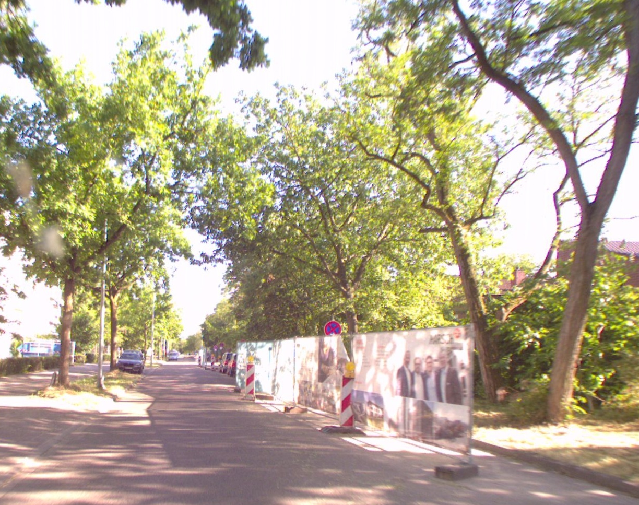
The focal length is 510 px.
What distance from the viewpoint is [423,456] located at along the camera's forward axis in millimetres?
8044

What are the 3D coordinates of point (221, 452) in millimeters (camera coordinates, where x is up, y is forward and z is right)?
(-2951, 7226, -1456)

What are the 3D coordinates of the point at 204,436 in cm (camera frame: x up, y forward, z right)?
(-322, 855, -204)

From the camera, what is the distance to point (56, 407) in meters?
11.2

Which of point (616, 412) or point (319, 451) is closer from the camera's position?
point (319, 451)

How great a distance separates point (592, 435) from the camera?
9959 mm

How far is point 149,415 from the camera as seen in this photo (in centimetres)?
1126

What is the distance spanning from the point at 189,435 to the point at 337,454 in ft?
9.21

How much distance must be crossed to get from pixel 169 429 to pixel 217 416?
7.33ft

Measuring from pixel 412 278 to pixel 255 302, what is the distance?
1155 cm

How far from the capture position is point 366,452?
313 inches

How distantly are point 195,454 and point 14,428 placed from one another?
12.6 ft

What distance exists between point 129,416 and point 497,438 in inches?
302

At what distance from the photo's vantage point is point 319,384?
11.8 m

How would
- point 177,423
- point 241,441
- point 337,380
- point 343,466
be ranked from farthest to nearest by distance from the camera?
point 337,380
point 177,423
point 241,441
point 343,466

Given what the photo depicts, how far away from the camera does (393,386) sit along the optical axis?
879 cm

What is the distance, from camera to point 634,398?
42.2ft

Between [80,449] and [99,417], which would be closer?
[80,449]

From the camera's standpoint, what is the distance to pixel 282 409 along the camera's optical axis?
44.7 ft

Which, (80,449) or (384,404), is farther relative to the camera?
(384,404)

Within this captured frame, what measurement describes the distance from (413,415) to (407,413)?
0.12m

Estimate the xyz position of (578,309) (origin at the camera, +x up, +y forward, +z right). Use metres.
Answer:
(-1.43, 13.44, 5.69)

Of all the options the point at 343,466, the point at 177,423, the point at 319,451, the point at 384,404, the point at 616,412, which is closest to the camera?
the point at 343,466
